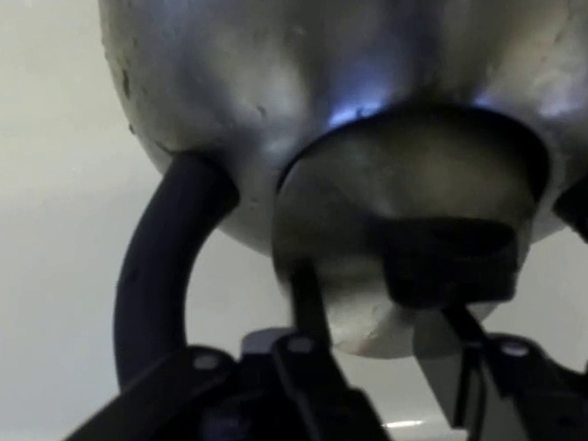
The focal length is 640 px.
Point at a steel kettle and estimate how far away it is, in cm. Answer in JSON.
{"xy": [417, 22], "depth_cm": 12.0}
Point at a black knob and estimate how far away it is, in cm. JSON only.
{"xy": [453, 263], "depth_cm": 12.9}
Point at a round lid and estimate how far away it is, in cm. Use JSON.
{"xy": [338, 199], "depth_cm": 13.7}
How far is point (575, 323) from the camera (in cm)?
30.3
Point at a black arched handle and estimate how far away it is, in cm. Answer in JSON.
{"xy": [159, 278], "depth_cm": 14.1}
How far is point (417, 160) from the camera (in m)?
0.132
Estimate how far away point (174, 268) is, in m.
0.143
